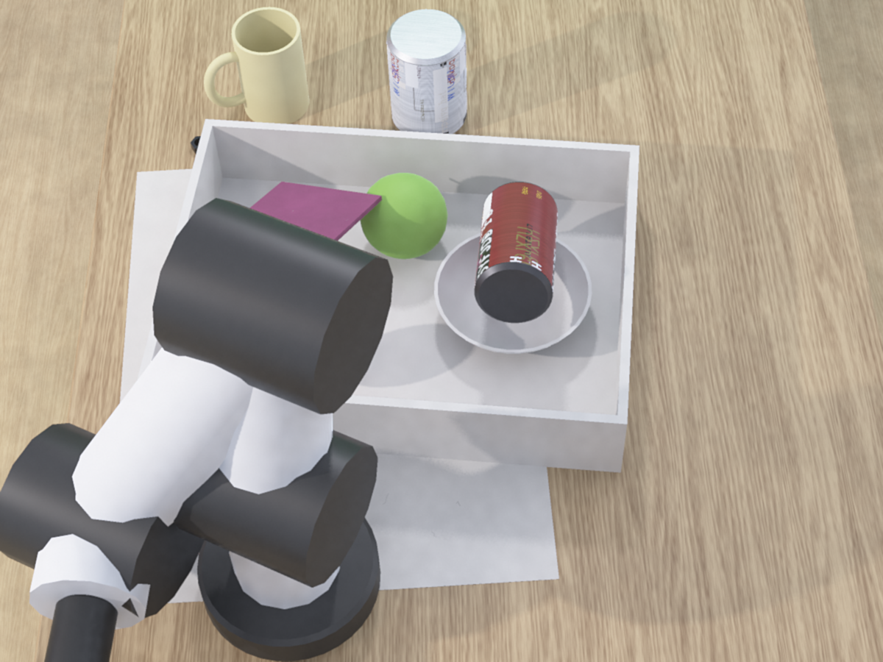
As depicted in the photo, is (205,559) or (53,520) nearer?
(53,520)

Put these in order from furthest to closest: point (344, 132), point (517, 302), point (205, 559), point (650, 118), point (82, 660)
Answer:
1. point (650, 118)
2. point (344, 132)
3. point (517, 302)
4. point (205, 559)
5. point (82, 660)

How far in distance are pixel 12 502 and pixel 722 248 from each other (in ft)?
2.237

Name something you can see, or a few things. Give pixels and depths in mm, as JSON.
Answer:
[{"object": "can", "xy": [516, 253], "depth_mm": 1314}]

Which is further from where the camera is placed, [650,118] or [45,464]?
[650,118]

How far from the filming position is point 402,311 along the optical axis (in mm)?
1422

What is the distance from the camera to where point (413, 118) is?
1.521 metres

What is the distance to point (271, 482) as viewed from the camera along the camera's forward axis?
3.569ft

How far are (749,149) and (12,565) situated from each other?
113.5 cm

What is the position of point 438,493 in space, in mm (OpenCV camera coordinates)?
(-2, 135, 1315)

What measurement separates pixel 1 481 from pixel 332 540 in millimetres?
1159

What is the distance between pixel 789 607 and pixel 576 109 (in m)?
0.560

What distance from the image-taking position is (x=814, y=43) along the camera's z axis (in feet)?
8.605

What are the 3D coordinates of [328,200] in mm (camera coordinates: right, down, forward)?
(-100, -116, 1405)

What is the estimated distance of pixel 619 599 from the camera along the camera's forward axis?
1.255 m

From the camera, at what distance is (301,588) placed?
119.7cm

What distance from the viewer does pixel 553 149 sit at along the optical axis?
1441mm

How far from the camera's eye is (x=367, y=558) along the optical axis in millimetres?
1242
